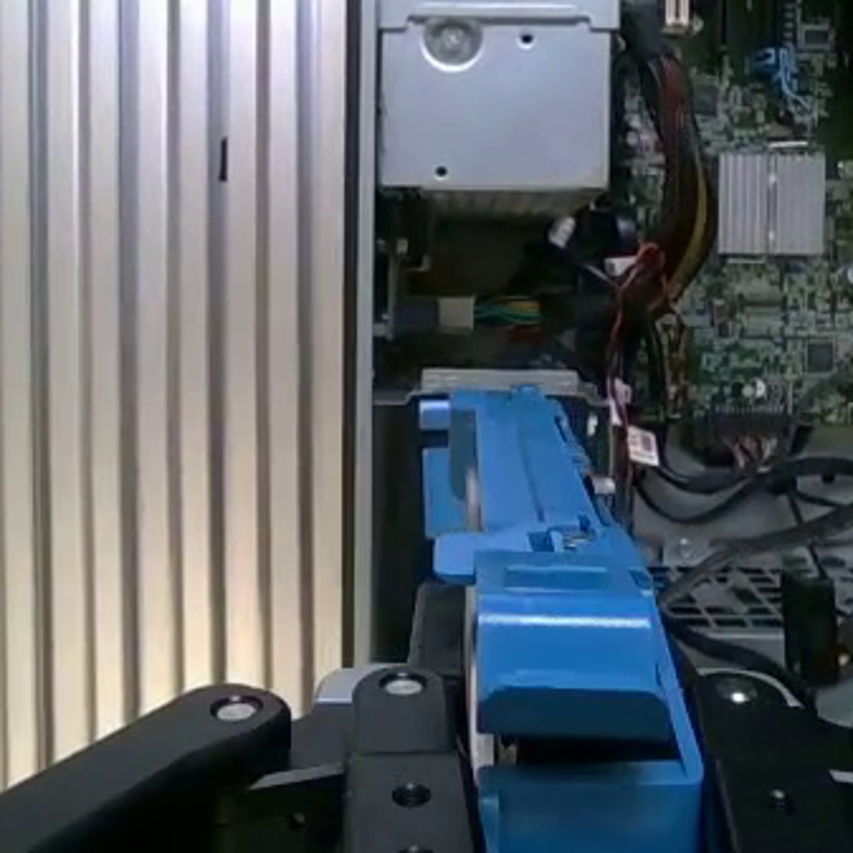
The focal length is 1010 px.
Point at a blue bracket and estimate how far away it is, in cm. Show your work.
Position in the image: (573, 677)
Opposite edges: (471, 656), (658, 621)
Apparent size = sqrt((658 - 471)**2 + (656 - 621)**2) = 190 px
Real size ~ 2.1 cm
Distance from the camera = focal length * real size / apparent size = 1010 * 2.1 / 190 = 11.2 cm
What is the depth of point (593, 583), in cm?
12.1
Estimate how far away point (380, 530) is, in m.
0.292
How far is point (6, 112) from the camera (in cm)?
46.3
